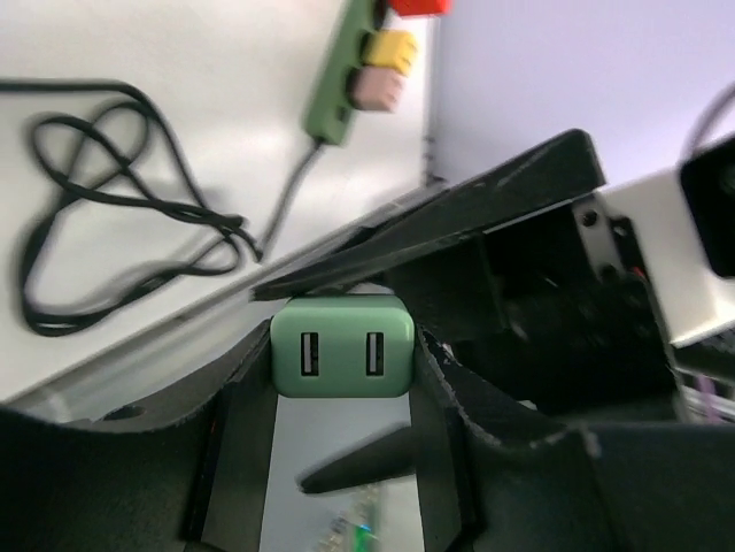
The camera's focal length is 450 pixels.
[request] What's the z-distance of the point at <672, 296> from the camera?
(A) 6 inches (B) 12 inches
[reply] A
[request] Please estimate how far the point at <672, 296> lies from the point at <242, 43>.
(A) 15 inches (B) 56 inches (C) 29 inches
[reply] A
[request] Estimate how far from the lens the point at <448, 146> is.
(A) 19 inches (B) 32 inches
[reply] B
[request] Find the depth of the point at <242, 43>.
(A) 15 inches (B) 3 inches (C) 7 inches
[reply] A
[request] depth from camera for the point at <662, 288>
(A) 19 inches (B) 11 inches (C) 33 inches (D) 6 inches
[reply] D
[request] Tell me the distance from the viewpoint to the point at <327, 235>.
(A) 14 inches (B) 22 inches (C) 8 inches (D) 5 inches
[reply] B
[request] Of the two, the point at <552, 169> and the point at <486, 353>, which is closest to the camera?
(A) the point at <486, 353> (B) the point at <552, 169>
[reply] B
